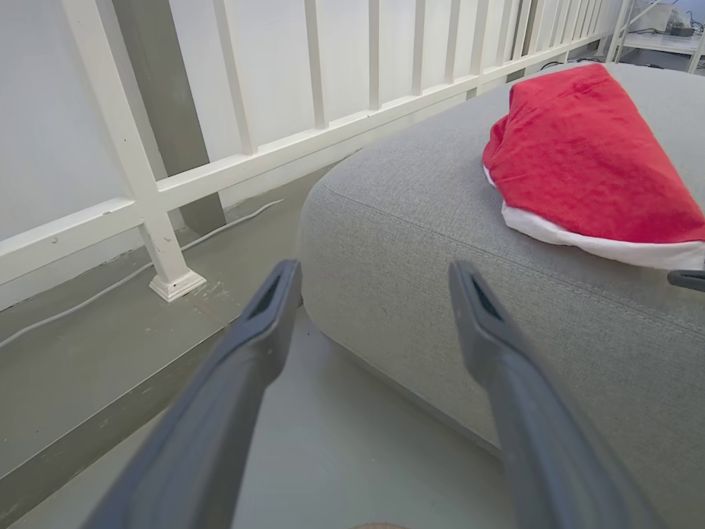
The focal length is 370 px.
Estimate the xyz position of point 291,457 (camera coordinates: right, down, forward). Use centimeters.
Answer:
(-8.1, 25.5, 49.5)

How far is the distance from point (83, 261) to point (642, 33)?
317.9cm

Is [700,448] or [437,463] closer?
[700,448]

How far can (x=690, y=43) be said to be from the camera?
2.023m

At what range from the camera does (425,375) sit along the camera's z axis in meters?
0.412

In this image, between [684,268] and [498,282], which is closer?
[684,268]

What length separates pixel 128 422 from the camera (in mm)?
510

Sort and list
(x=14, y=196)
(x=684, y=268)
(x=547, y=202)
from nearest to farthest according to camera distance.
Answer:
(x=684, y=268), (x=547, y=202), (x=14, y=196)

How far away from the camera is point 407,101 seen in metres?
0.951

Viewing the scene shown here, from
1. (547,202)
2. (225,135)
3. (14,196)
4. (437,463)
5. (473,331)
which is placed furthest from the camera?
(225,135)

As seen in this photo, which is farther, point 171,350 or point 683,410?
point 171,350

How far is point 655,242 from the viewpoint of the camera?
0.845 feet

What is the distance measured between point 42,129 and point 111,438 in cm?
51.8

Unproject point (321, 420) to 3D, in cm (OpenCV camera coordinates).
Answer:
(-4.4, 22.3, 53.6)

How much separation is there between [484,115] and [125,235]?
0.707m

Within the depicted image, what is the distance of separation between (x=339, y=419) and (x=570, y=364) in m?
0.341

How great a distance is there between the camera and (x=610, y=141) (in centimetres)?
28.0

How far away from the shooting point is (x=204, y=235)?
790 millimetres

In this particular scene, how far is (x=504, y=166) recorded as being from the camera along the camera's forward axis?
334 millimetres

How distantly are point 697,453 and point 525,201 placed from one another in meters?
0.228

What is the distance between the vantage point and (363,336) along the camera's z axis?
17.78 inches

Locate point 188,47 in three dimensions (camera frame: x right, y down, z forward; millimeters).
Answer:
(-319, -422, 698)

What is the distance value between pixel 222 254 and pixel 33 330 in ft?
1.050
